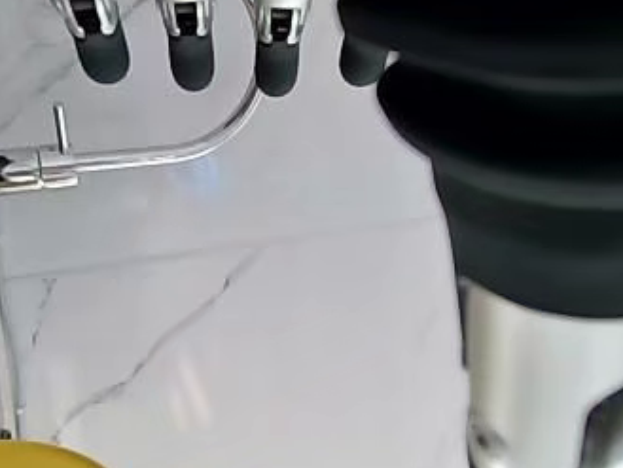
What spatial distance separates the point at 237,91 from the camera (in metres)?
0.699

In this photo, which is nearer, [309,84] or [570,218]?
[570,218]

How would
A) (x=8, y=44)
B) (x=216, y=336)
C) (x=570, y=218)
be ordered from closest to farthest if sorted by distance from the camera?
(x=570, y=218), (x=8, y=44), (x=216, y=336)

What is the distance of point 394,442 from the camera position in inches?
35.27

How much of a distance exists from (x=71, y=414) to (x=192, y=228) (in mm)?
267

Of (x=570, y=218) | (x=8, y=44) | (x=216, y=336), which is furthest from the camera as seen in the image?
(x=216, y=336)

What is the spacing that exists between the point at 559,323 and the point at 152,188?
26.09 inches

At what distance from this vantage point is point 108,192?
0.676 meters

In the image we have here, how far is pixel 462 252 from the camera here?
0.237ft

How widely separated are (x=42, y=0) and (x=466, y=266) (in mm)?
668

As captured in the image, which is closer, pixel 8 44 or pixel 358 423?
pixel 8 44

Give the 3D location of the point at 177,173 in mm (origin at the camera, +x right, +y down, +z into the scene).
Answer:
(-162, -73, 698)

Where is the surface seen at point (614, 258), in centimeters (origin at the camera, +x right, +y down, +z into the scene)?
(3.1, 0.2, 6.3)

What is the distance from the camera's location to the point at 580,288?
0.066m

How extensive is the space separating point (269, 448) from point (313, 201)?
343mm

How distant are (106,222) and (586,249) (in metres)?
0.677

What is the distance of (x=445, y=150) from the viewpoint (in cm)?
6.4

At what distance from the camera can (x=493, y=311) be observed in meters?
0.074

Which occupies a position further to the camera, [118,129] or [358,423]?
[358,423]

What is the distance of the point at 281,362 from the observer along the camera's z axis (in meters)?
0.803

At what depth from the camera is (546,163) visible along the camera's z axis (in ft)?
0.189

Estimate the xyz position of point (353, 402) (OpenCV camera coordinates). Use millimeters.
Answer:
(56, 236, 856)
